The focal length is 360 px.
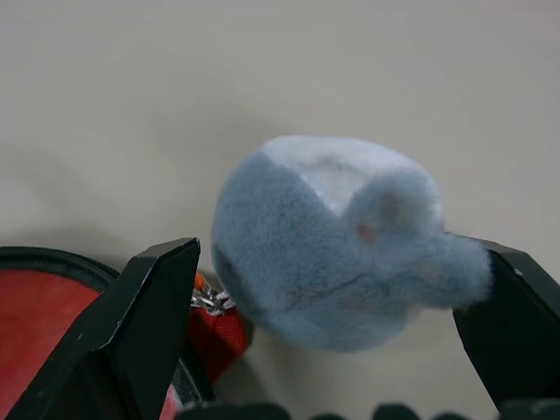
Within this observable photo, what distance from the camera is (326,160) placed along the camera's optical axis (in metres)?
0.09

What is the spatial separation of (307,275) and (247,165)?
41 millimetres

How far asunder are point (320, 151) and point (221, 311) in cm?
6.4

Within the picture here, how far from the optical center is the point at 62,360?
2.19 inches

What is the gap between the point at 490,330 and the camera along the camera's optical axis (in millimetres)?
76

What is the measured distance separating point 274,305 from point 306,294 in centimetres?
1.1

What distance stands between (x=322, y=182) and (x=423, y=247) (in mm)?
27

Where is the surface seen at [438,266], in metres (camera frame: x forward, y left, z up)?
(0.077, -0.034, -0.012)

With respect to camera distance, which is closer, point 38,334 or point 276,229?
point 276,229

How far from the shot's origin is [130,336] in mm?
62

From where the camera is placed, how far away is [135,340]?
0.06 meters

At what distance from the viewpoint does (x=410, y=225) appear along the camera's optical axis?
3.19 inches

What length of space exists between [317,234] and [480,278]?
3.6 centimetres

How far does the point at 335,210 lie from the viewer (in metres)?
0.08

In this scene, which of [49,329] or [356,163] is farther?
[49,329]

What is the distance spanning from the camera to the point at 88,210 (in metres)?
0.15

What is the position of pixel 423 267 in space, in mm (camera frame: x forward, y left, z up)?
(77, -31, -13)

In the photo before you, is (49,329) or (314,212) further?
(49,329)

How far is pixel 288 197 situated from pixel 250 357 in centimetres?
6.6

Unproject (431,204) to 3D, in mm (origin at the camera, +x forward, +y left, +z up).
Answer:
(85, -36, 1)

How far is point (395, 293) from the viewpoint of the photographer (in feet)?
0.27
